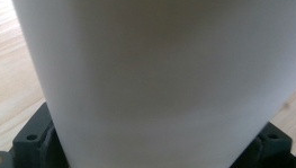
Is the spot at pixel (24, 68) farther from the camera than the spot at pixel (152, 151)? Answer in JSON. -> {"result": true}
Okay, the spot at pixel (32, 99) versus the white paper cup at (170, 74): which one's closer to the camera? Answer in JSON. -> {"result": "white paper cup at (170, 74)"}
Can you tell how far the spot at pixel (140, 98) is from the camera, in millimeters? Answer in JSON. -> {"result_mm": 42}
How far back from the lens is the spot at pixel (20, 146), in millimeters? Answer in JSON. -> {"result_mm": 62}
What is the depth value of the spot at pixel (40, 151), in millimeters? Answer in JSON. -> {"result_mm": 62}
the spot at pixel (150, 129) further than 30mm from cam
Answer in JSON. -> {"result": true}
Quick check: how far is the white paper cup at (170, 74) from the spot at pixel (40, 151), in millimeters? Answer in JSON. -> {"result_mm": 44}
